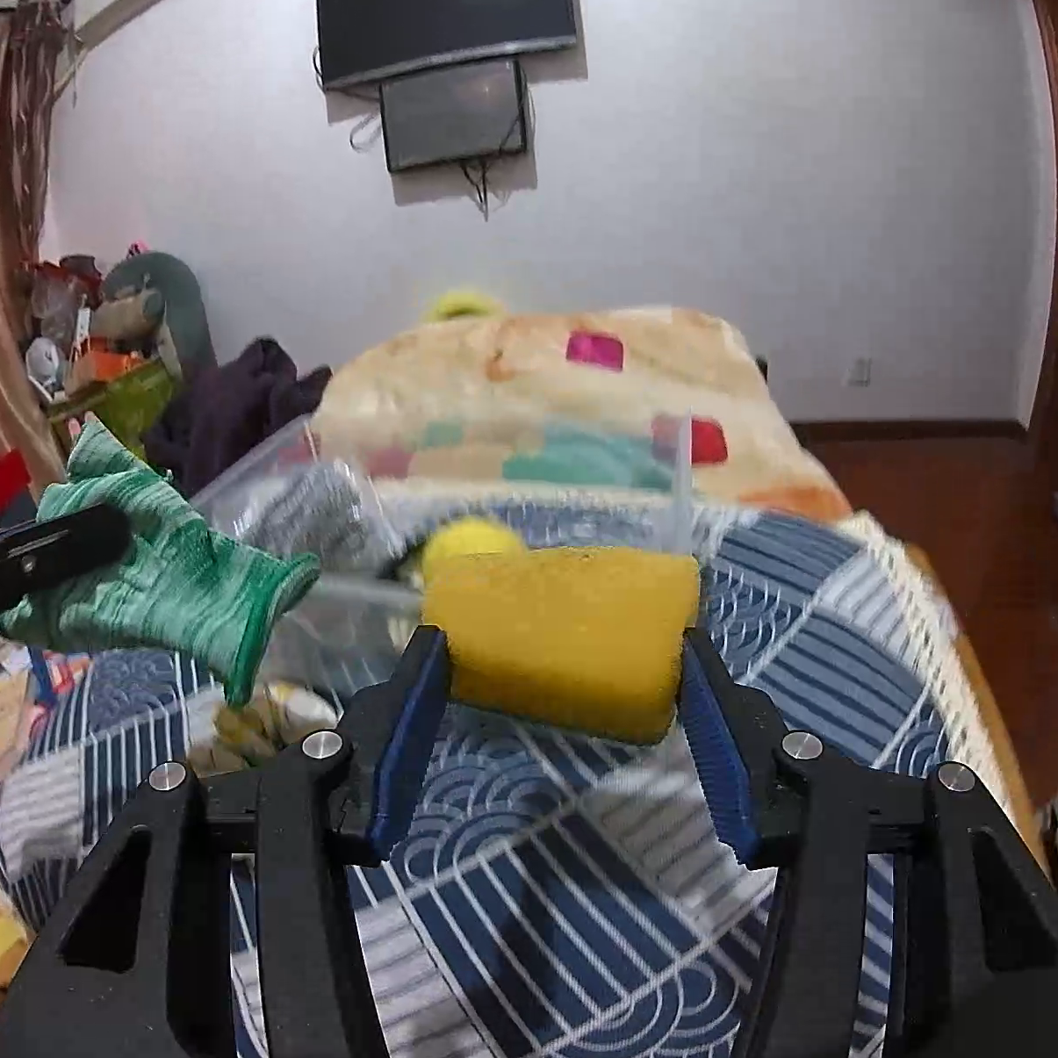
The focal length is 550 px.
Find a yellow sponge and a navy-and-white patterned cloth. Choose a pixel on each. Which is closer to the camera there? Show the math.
Yellow sponge: pixel (564, 635), depth ≈ 10.7 cm
Navy-and-white patterned cloth: pixel (560, 909), depth ≈ 14.2 cm
Comparison: 10.7 < 14.2
Closer to the camera: yellow sponge
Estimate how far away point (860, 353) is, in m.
1.532
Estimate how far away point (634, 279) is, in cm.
145.6
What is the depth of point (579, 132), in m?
1.222
